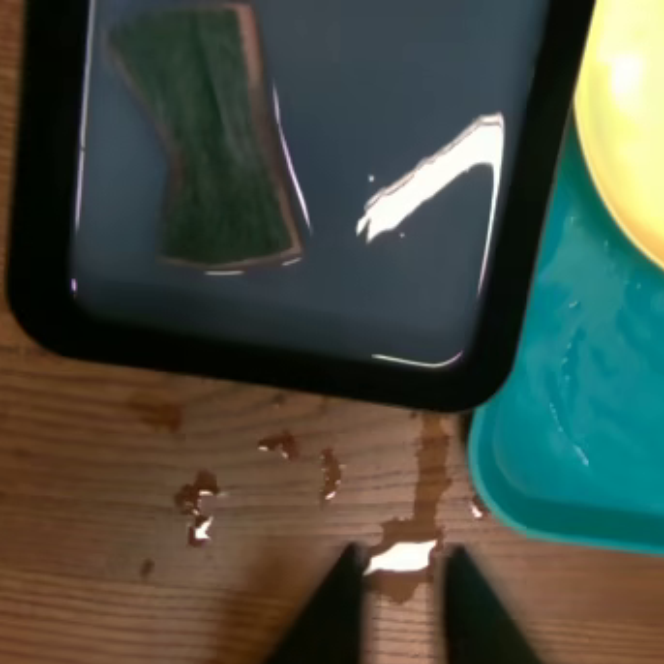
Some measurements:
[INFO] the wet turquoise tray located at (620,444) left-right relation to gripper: Right.
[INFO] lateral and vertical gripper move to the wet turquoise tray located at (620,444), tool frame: Right by 0.103 m, down by 0.100 m.
